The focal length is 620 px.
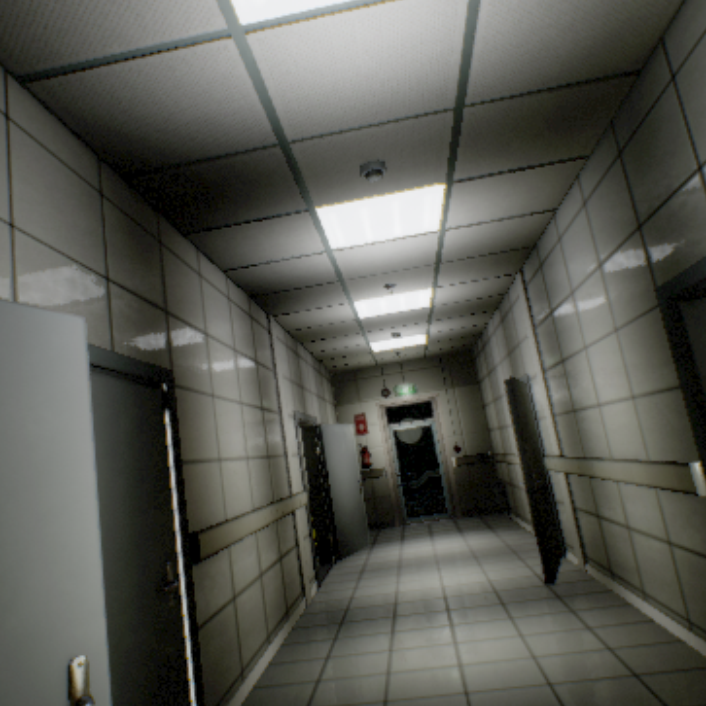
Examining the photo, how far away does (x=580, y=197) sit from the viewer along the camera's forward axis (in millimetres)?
4767

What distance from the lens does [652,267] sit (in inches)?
148

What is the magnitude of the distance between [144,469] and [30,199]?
1495 mm

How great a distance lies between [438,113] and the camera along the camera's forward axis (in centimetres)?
349

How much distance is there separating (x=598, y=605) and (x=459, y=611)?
1.17 m

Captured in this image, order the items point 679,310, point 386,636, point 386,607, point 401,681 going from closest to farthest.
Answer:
point 679,310 < point 401,681 < point 386,636 < point 386,607

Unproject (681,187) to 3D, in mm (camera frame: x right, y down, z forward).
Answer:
(1672, -853, 3233)

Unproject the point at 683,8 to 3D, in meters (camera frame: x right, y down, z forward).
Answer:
(1.52, -1.60, 2.89)

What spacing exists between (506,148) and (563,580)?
446 cm

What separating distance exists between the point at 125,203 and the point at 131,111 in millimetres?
774

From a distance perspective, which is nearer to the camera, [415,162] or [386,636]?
[415,162]

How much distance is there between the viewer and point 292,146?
3.55 meters

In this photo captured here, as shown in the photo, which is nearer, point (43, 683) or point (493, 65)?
point (43, 683)

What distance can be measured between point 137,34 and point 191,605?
3012mm

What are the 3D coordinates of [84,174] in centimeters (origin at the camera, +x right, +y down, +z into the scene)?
(-140, -94, 314)

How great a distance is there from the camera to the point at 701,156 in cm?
299

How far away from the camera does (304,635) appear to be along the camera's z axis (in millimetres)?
5740

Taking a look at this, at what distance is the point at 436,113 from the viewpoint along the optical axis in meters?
3.49

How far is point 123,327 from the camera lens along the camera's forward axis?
3331 millimetres

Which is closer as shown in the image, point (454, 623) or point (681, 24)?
point (681, 24)

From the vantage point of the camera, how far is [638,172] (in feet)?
12.1

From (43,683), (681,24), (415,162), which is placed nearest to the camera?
(43,683)

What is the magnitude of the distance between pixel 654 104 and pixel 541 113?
60cm
